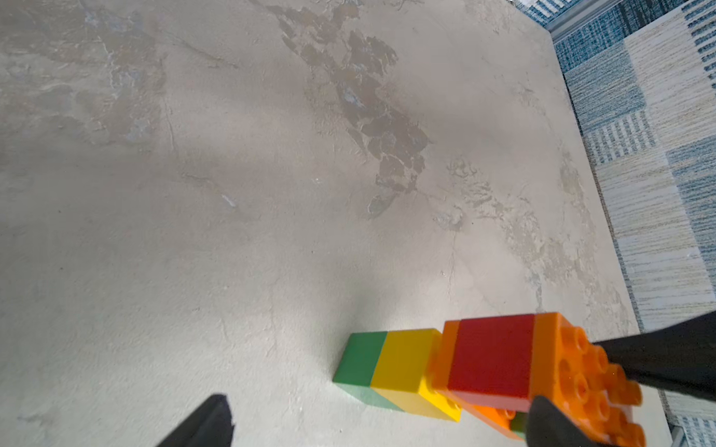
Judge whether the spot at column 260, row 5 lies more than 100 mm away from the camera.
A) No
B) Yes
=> B)
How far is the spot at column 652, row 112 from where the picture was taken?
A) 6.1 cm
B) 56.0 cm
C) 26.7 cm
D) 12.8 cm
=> B)
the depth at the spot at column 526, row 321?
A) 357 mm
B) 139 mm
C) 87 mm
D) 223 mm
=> B)
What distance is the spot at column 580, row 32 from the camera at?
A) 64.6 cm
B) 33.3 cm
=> A)
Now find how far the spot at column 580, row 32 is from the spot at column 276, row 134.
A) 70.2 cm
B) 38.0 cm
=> A)
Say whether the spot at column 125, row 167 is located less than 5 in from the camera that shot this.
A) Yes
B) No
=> B)
